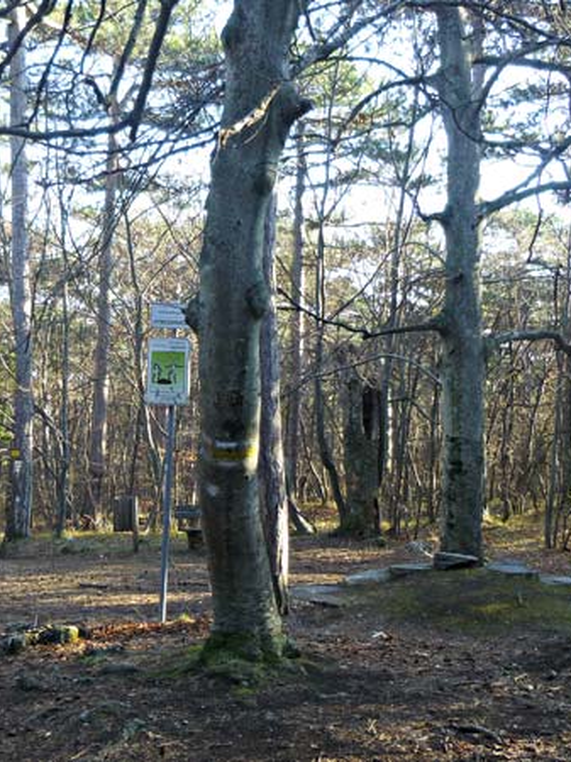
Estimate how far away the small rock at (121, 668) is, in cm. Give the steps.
Opposite edges: (100, 668), (139, 668)
True size ≈ 28.0 cm
Size in the image = 139 - 100 = 39 px
Focal length ≈ 850 px
Distance from the camera = focal length * true size / size in the image = 850 * 28.0 / 39 = 610.3 cm
